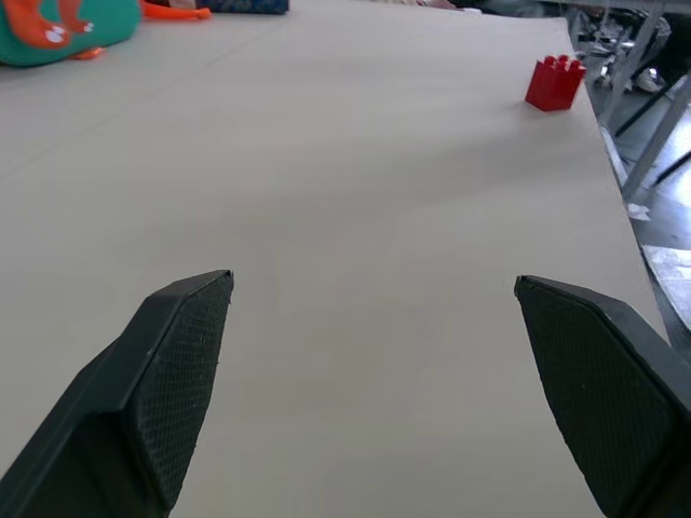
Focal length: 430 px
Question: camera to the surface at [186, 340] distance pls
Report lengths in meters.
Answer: 0.073

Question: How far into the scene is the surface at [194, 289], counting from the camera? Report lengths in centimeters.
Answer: 8.0

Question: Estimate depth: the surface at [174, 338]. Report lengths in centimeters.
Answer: 6.8

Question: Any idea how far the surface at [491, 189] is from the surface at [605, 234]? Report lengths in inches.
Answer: 2.8

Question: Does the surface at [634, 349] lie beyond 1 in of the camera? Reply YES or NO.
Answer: YES

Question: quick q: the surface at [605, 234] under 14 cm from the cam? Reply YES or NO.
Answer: NO

